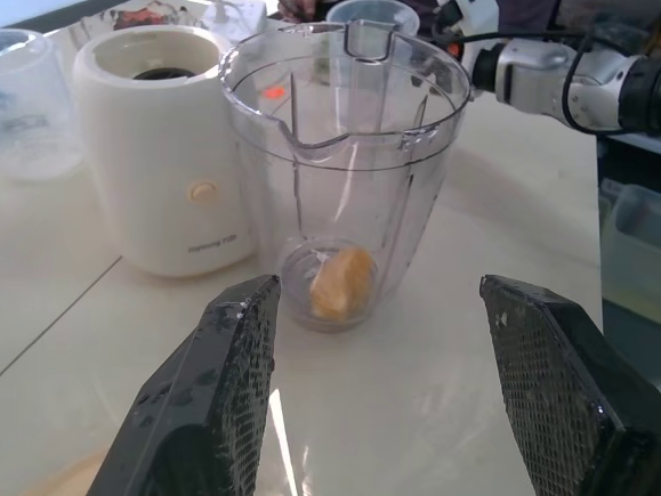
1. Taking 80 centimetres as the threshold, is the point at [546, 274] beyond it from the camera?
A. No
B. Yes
A. No
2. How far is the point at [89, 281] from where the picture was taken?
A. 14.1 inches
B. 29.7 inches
A. 14.1 inches
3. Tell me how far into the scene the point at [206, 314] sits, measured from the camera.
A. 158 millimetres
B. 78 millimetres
B. 78 millimetres
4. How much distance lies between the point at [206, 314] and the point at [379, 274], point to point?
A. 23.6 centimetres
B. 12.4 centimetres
A. 23.6 centimetres
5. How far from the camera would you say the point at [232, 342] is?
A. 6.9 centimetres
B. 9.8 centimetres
A. 6.9 centimetres
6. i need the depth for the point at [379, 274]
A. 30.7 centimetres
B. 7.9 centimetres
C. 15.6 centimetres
A. 30.7 centimetres
